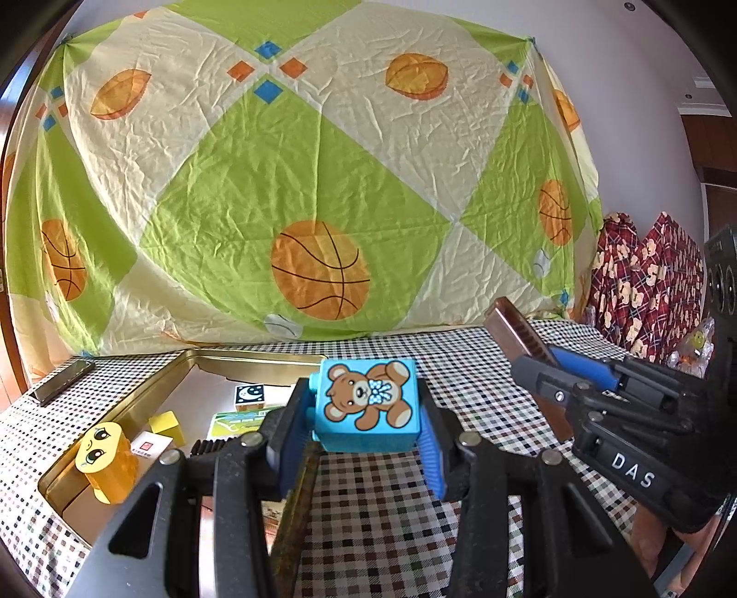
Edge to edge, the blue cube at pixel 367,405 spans 3.8 centimetres.
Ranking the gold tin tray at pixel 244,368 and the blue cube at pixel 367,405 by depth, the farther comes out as the gold tin tray.
